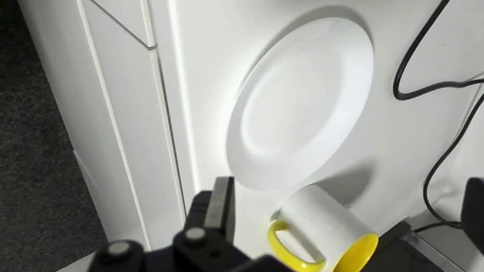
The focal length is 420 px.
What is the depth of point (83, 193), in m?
1.447
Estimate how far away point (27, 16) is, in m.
0.901
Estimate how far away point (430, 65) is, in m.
0.555
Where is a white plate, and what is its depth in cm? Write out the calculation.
Location: (307, 84)
Endpoints: (243, 184), (355, 23)
Size in pixels = sqrt((355 - 243)**2 + (184 - 23)**2) = 196 px
Actual size ~ 19.1 cm
Depth = focal length * actual size / size in pixels = 420 * 19.1 / 196 = 40.9 cm
